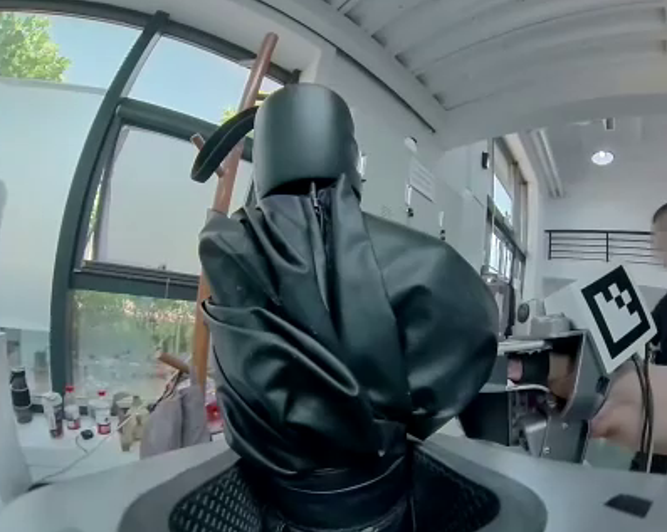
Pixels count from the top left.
What's the camera's distance to the spot at (x=130, y=341), in centimeters? Leave out the unit. -> 105.0
I'm checking: the spot at (x=323, y=514) further than 3 centimeters from the camera? Answer yes or no. -> yes
How far is the spot at (x=388, y=284) from where the picture was taken, in centimeters? Leave out the unit. -> 8.0
Which is further into the scene, the spot at (x=328, y=301) or the spot at (x=123, y=316)? -> spot at (x=123, y=316)
depth of the spot at (x=141, y=148)
[centimeters] Leave out the unit. -> 110.2
please estimate depth for the spot at (x=484, y=366)
[centimeters] Leave out the unit. -> 8.3
What's the spatial distance between the spot at (x=130, y=341) and the spot at (x=388, y=284), in centimeters? Leave out the unit. -> 148.2
